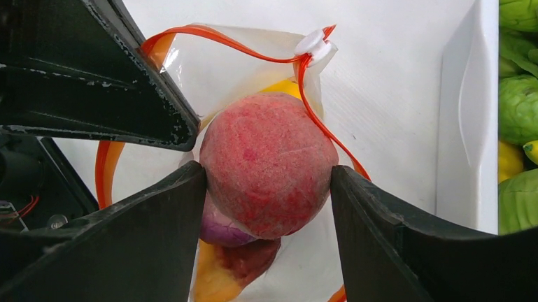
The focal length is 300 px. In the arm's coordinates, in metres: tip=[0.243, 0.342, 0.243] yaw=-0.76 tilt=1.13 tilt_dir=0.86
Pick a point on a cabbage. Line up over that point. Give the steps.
Cabbage: pixel (536, 193)
Spot straight below the gripper: (268, 169)
Gap right in the image ≈ 0.197 m
Gap up in the image ≈ -0.006 m
Image right, in the arm's axes = (cos(yaw), sin(yaw)) = (cos(-0.76), sin(-0.76)) = (0.725, -0.689)
Image up, in the arm's axes = (-sin(yaw), cos(yaw)) = (0.689, 0.725)
Move = gap right * image right + gap up * image up = 0.197 * (0.725, -0.689) + (-0.006) * (0.689, 0.725) = (0.139, -0.140) m
Target = tip + move = (0.243, 0.342) + (0.139, -0.140) = (0.382, 0.202) m
Distance to move = sqrt(0.139^2 + (-0.140)^2) = 0.197 m
Lined up already (within 0.02 m)? 0.197 >= 0.02, so no
